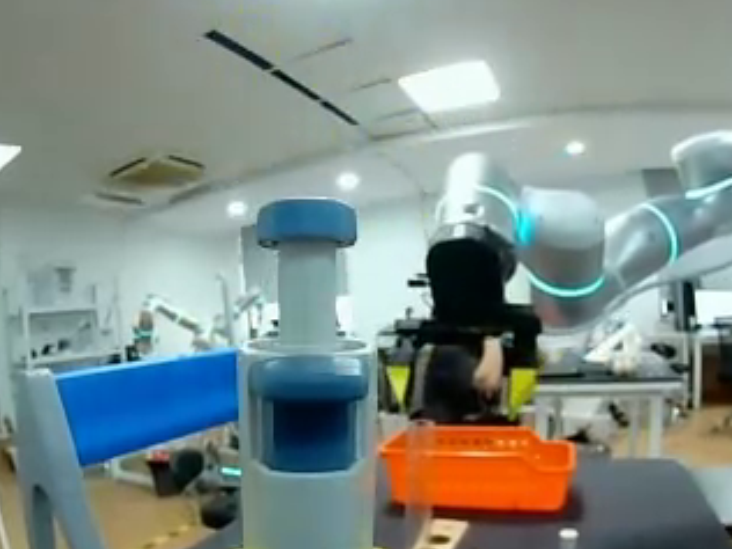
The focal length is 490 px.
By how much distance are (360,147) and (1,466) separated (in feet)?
14.465

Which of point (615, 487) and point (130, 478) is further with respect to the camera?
point (130, 478)

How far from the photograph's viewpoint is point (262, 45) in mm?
2555

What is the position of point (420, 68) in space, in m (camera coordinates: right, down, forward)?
(0.381, -1.364, 3.031)

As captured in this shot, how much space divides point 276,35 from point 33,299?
344.4 cm

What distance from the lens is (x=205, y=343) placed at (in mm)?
2945

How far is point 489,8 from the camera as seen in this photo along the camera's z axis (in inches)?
92.53

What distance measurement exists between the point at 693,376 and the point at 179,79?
5220 mm

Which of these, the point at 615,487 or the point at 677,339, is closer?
the point at 615,487

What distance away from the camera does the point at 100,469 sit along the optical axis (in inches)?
133.28

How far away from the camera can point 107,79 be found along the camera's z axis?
2523 millimetres

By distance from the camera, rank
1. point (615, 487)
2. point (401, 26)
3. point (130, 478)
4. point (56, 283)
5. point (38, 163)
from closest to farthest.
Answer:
point (615, 487)
point (401, 26)
point (130, 478)
point (38, 163)
point (56, 283)

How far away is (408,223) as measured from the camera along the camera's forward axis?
19.343ft

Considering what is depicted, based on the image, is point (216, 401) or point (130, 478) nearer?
point (216, 401)

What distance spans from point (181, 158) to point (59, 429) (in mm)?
4145

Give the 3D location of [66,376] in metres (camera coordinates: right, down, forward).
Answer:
(-0.205, 0.063, 0.287)

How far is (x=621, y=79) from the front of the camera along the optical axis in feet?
10.040

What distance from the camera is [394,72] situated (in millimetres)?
3073

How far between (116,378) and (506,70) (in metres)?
3.340

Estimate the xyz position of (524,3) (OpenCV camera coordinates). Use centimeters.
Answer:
(87.9, -149.5, 228.1)

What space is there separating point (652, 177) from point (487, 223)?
5557mm

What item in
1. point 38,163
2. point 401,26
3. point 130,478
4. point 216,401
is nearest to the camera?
point 216,401

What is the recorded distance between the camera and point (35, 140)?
294.3 cm
